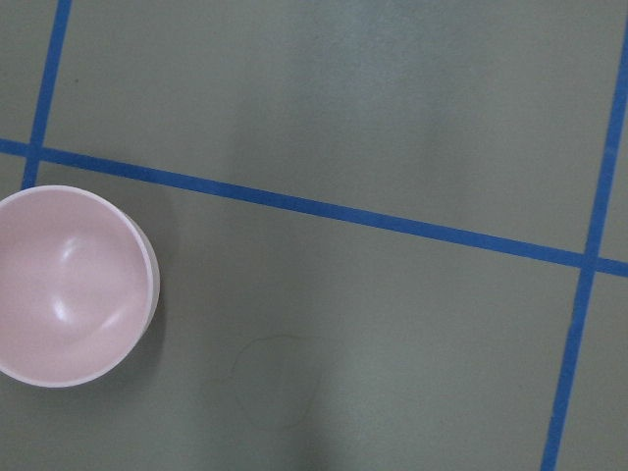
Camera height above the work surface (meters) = 0.32
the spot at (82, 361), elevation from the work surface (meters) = 0.04
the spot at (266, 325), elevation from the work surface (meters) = 0.00
